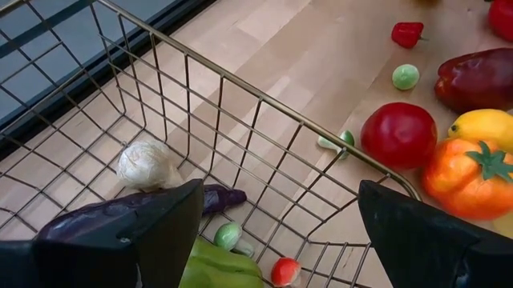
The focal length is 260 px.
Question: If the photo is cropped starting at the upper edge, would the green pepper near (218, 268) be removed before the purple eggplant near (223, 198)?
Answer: No.

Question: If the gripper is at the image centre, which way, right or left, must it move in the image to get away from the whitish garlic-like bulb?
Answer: Right.

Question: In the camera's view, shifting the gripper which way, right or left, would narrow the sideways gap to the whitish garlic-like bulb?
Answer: Left.

